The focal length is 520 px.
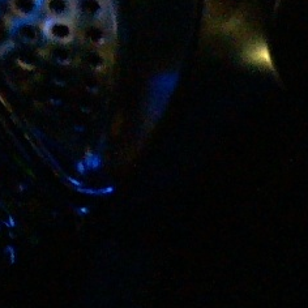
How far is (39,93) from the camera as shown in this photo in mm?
315

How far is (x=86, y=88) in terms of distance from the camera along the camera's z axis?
1.029 ft

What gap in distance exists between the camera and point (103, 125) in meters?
0.320

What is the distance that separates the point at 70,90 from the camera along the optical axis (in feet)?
1.031
